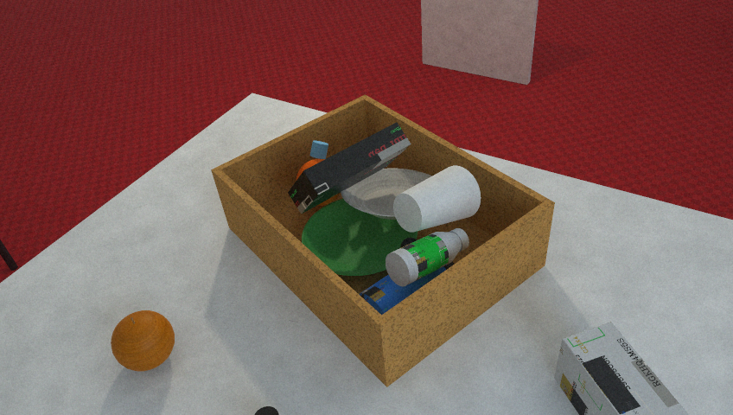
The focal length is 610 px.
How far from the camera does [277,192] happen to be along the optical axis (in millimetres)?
1017

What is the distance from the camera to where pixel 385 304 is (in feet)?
2.500

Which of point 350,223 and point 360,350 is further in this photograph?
point 350,223

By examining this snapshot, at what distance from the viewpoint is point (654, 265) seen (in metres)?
0.865

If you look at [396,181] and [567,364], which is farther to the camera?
[396,181]

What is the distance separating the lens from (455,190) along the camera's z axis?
2.621 feet

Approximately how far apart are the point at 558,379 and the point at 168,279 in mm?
572

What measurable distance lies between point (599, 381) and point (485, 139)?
2144 mm

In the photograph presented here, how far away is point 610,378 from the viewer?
2.127 feet

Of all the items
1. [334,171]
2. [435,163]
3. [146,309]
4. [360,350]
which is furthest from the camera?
[435,163]

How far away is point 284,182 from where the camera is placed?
1016mm

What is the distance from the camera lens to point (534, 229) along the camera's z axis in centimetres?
80.4

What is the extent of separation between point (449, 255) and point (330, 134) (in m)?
0.357

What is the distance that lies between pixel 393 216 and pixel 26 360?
53.7cm

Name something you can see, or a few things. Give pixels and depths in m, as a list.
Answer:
- cylinder [319, 150]: 0.971 m
- box [347, 168]: 0.827 m
- cup [438, 200]: 0.783 m
- plate [352, 239]: 0.947 m

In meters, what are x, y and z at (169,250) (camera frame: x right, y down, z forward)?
(-0.313, 0.068, 0.972)

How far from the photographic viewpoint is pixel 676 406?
0.618 m

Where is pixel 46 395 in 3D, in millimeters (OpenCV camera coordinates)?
(-411, 241, 784)
